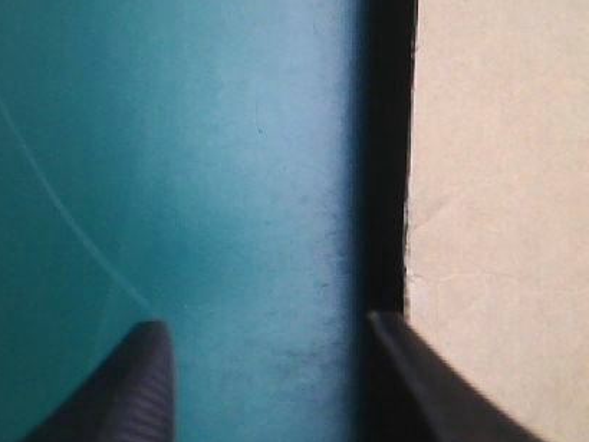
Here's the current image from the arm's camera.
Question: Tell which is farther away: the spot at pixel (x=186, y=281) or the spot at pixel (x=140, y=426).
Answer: The spot at pixel (x=186, y=281).

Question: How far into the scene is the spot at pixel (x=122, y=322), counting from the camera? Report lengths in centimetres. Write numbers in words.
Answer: Twenty-three centimetres.

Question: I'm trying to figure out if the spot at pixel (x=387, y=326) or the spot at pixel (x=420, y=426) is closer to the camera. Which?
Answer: The spot at pixel (x=420, y=426).

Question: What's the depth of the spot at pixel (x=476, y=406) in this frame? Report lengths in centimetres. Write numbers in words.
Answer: Nine centimetres.

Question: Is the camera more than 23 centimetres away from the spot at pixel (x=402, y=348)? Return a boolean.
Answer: False

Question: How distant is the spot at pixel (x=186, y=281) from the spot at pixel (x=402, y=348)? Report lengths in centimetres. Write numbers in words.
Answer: Fifteen centimetres.

